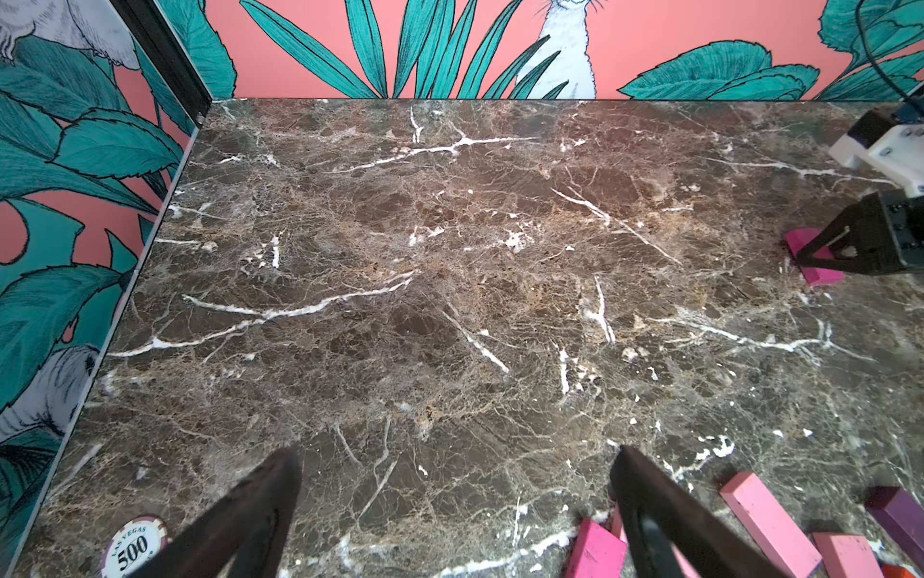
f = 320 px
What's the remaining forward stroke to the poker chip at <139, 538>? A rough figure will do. 7 centimeters
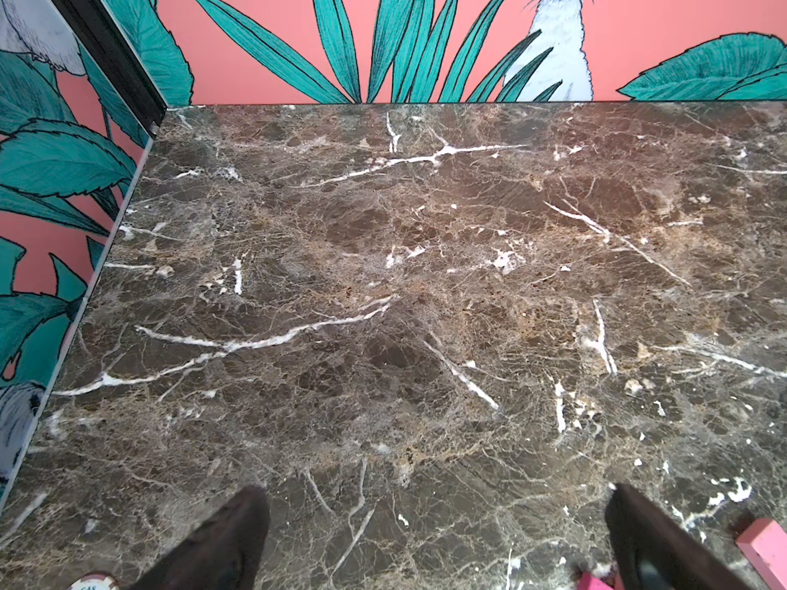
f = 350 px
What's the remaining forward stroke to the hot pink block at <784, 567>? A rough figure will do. 8 centimeters
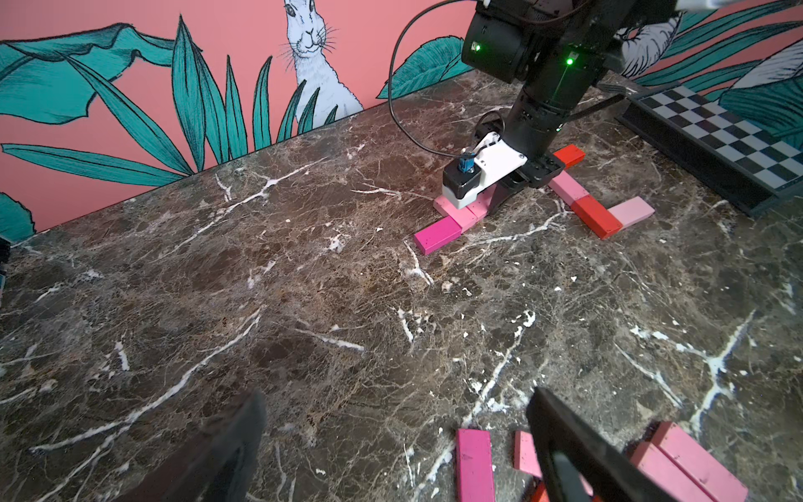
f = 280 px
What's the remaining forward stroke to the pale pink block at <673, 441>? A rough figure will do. 9 centimeters
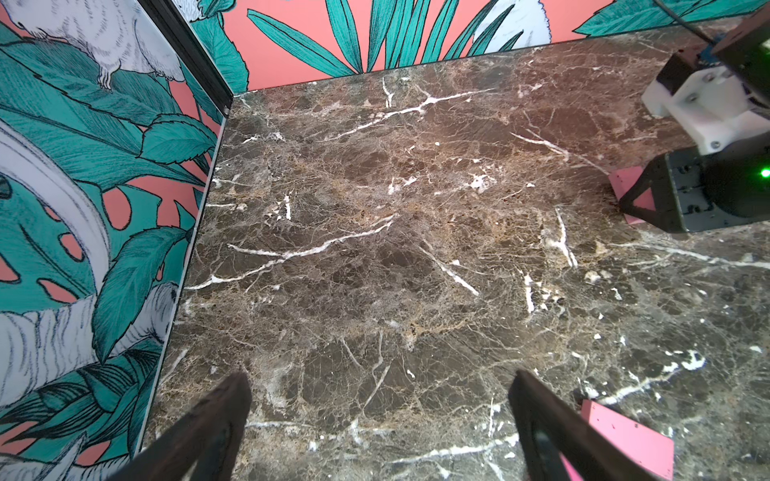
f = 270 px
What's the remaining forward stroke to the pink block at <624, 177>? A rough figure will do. 25 centimeters
